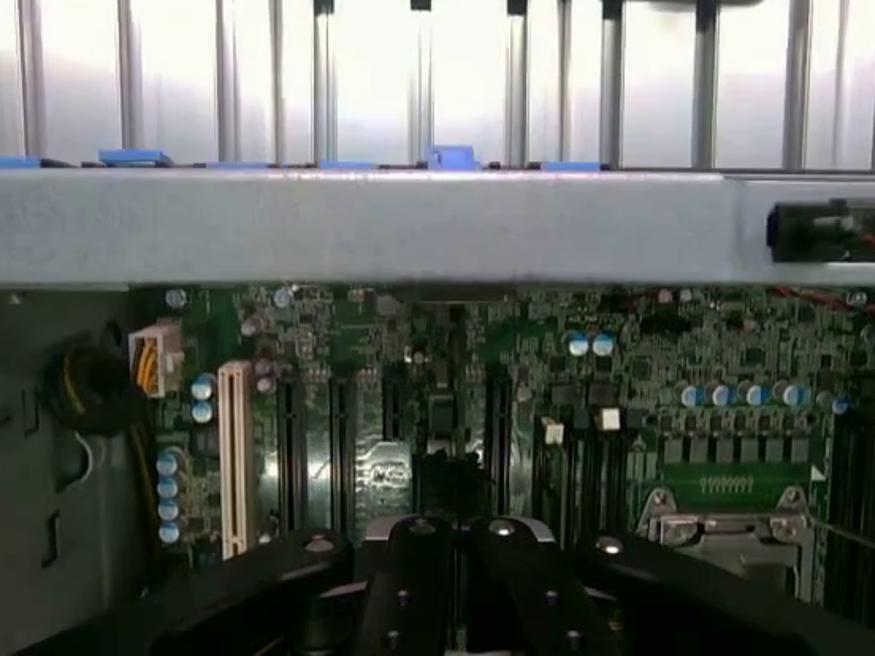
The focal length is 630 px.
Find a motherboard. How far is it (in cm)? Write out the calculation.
Location: (672, 414)
Edge pixels: (157, 422), (832, 445)
Span in pixels = √((832 − 157)² + (445 − 422)²) = 675 px
Physical span ≈ 27.3 cm
Depth = focal length × physical span ÷ span in pixels = 630 × 27.3 ÷ 675 = 25.5 cm
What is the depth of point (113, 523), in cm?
22.6
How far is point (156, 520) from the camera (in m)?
0.24
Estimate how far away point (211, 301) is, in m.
0.24
